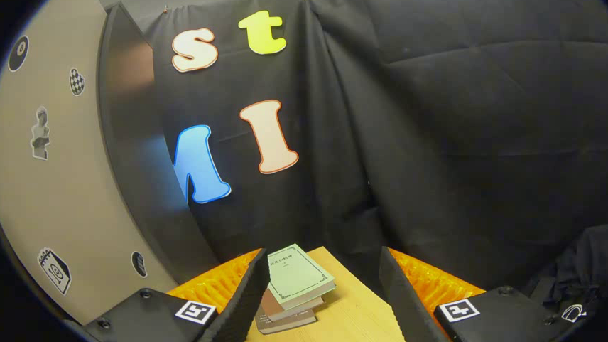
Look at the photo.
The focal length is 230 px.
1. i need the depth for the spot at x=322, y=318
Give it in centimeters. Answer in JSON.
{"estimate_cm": 48.3}
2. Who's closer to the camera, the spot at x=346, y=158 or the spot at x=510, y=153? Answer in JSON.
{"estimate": "spot at x=510, y=153"}
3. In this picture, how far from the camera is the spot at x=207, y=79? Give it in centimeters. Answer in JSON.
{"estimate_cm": 74.5}
